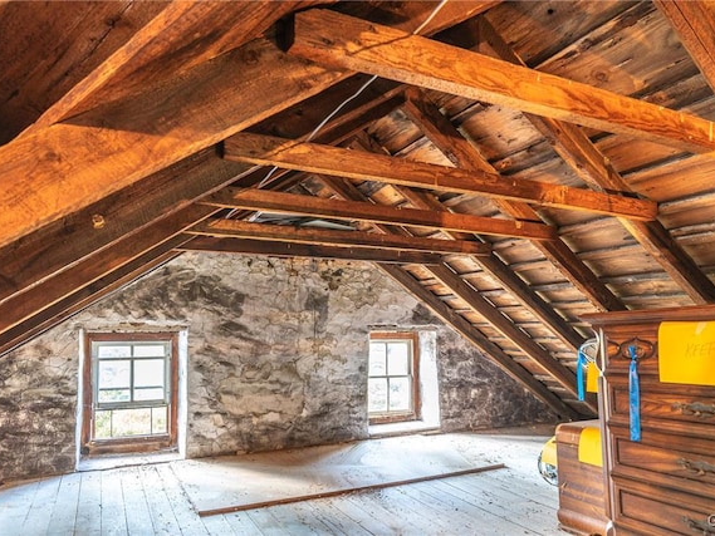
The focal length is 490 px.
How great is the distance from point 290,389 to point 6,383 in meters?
2.37

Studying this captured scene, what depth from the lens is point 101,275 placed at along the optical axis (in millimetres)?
2067

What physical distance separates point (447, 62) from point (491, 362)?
509cm

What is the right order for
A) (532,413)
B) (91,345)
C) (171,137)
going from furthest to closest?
(532,413)
(91,345)
(171,137)

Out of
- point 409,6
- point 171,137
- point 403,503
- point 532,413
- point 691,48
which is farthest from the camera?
point 532,413

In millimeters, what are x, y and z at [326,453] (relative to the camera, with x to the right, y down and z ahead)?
(-297, 1758, 4652)

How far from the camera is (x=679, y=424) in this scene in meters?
1.95

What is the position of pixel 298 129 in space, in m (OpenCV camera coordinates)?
(-0.25, -0.57, 2.04)

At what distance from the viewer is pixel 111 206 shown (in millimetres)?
1616

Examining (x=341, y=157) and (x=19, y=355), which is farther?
(x=19, y=355)

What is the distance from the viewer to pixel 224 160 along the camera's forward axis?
1797mm

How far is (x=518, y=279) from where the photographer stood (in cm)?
423

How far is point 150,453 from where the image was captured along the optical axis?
4.43 m

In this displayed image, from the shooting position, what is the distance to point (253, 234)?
324cm

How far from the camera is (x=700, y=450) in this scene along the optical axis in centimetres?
188

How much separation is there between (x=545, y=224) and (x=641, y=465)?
1782 millimetres

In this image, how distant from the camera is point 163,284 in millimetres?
4433

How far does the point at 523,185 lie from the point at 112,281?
2.30 m

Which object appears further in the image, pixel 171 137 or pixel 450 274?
pixel 450 274

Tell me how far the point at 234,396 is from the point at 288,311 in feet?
3.11

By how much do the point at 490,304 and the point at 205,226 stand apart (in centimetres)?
295

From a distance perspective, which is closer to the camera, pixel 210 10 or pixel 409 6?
pixel 210 10

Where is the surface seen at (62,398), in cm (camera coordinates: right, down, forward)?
(-245, 109, 406)
